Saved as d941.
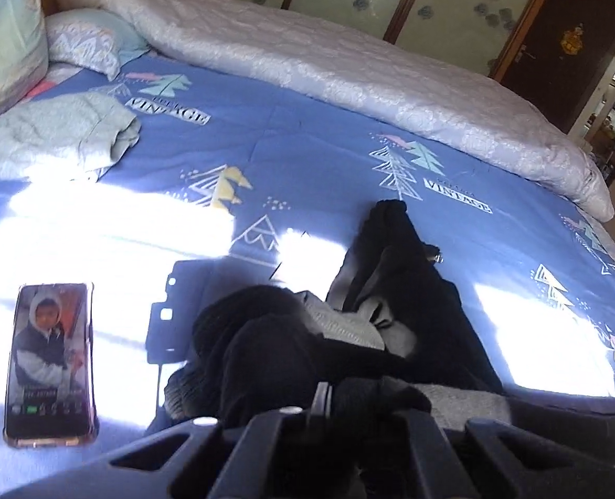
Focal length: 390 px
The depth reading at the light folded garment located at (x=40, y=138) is 44 cm.
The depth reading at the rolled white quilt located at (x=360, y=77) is 96 cm.
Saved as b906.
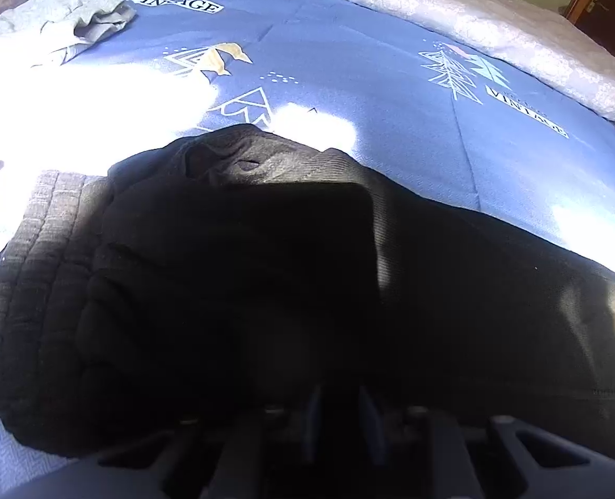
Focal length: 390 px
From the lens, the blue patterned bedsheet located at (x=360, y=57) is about 46 cm away.
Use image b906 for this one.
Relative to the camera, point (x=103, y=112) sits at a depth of 27 cm.
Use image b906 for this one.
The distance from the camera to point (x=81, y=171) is 22 cm.
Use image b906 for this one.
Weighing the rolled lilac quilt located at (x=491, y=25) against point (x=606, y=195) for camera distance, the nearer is point (x=606, y=195).
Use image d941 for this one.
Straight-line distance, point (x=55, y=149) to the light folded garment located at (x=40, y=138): 7 cm.
